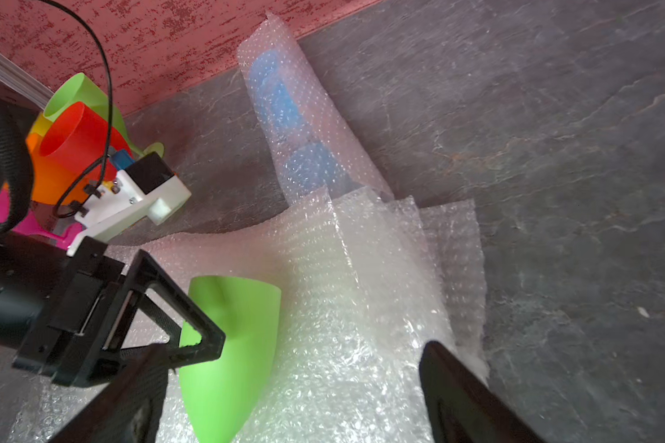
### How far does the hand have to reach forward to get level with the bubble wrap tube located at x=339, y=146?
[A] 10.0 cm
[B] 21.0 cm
[B]

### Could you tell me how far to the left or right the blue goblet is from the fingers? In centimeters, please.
left 1.6 cm

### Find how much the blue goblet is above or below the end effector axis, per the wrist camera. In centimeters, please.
up 1.8 cm

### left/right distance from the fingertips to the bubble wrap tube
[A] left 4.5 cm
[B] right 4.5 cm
[B]

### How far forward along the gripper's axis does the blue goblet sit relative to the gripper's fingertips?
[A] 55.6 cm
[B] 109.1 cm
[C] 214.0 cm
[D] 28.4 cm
[D]

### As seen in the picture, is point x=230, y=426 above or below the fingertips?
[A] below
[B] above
[A]

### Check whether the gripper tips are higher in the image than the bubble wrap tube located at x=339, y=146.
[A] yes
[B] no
[B]

